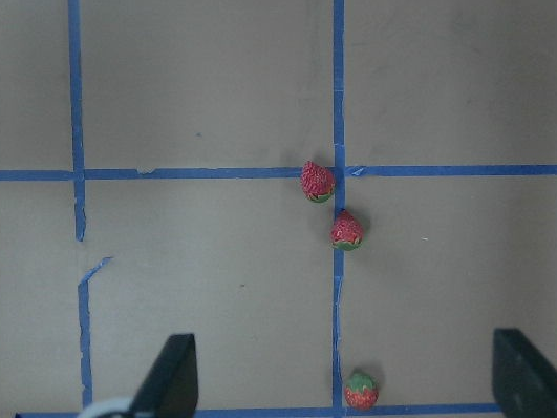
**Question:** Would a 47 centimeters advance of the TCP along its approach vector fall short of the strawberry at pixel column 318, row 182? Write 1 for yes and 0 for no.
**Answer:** 0

